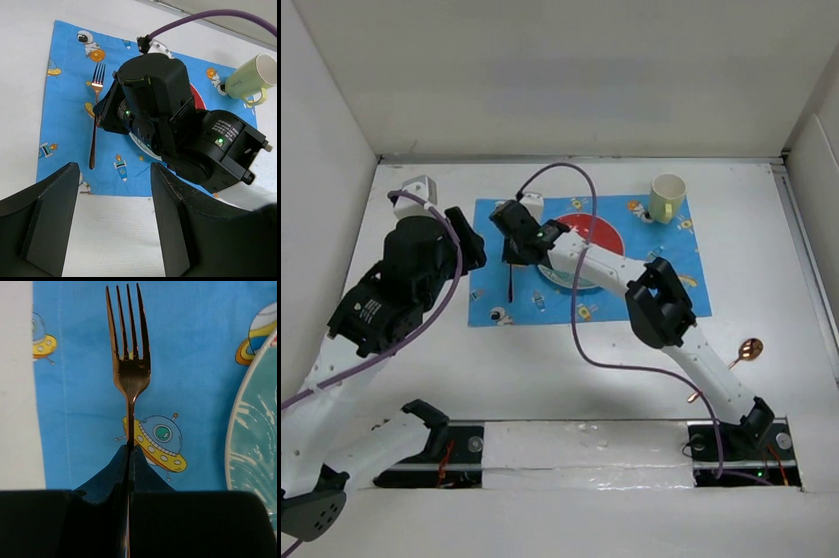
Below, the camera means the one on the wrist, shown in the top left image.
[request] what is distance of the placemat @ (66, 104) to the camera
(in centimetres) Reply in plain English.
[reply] In this image, the depth of the placemat @ (66, 104) is roughly 44.6 cm.
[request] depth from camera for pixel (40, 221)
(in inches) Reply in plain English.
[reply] From the lens, pixel (40, 221) is about 3.1 in away.
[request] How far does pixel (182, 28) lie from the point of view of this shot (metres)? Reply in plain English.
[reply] The distance between the lens and pixel (182, 28) is 0.624 m.
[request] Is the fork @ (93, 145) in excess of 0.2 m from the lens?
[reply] yes
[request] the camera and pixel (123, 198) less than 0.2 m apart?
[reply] no
